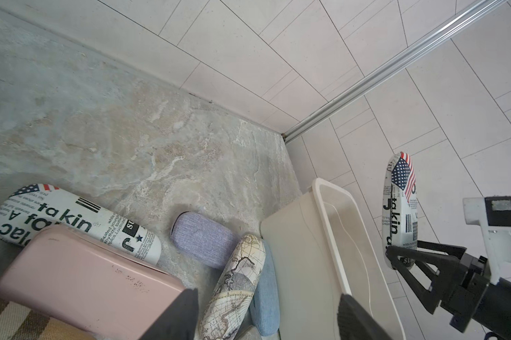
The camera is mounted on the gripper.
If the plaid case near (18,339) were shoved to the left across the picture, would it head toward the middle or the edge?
the edge

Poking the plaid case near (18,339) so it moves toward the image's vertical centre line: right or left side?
left

